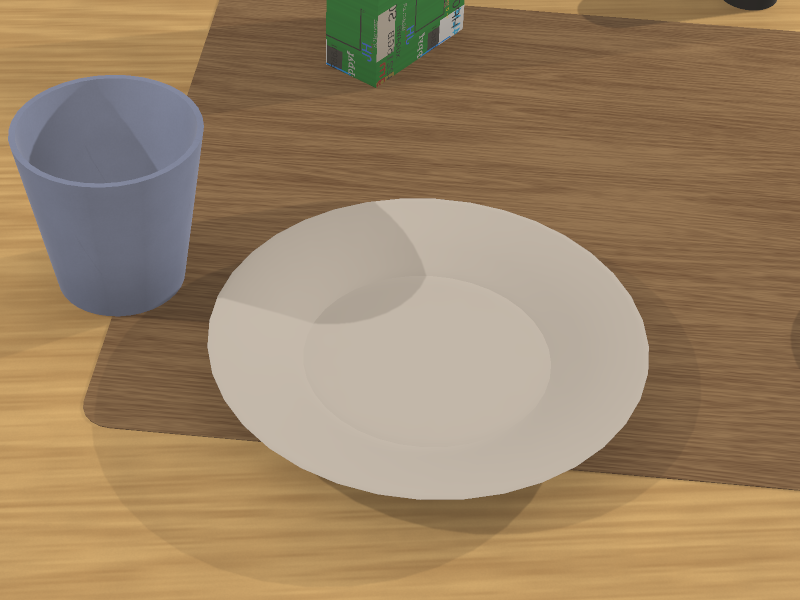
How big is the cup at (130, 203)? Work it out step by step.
Real span ≈ 11.5 cm
Edges: (87, 77), (165, 301)
Apparent span = √((165 - 87)² + (301 - 77)²) = 237 px
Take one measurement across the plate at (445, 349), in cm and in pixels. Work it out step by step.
Real span ≈ 20.5 cm
Edges: (208, 349), (648, 349)
Apparent span = 648 - 208 = 440 px
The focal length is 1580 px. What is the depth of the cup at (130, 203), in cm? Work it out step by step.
Distance = focal length · real span / apparent span = 1580 · 11.5 / 237 = 76.7 cm
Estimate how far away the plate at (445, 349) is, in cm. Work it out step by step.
Distance = focal length · real span / apparent span = 1580 · 20.5 / 440 = 73.6 cm
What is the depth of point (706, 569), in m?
0.669
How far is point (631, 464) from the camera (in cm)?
71.2
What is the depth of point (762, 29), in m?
0.994
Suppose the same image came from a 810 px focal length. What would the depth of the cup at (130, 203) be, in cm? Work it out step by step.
Distance = focal length · real span / apparent span = 810 · 11.5 / 237 = 39.3 cm
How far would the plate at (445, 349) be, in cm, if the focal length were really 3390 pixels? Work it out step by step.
Distance = focal length · real span / apparent span = 3390 · 20.5 / 440 = 157.9 cm
